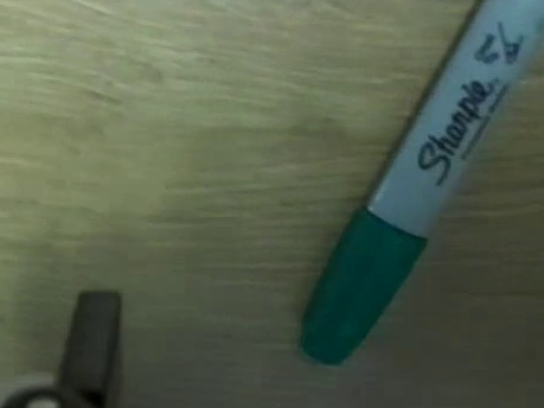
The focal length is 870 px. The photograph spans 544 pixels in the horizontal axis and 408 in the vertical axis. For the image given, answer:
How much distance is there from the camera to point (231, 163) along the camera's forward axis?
265mm

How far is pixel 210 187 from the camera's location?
0.875ft

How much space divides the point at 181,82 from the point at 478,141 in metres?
0.087

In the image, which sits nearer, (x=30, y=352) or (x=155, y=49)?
(x=155, y=49)

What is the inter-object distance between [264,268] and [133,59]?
0.257ft

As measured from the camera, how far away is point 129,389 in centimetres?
28.8

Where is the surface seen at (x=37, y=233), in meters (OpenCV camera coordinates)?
(-0.073, 0.009, 0.264)

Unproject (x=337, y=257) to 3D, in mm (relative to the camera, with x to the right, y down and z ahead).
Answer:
(20, 17, 273)

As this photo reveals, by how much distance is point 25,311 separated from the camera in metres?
0.274

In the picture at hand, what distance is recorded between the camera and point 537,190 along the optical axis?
0.279 metres

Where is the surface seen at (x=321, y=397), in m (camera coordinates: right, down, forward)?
(0.017, 0.066, 0.298)

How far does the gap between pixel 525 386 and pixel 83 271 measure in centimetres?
15.5

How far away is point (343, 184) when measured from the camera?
272mm

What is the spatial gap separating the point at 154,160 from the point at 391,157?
70 millimetres

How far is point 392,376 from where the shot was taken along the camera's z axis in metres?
0.298

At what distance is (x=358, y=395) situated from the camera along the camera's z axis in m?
0.299

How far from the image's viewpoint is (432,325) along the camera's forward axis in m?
0.292

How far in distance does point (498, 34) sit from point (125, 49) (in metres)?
0.103

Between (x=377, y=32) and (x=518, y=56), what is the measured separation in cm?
3.9
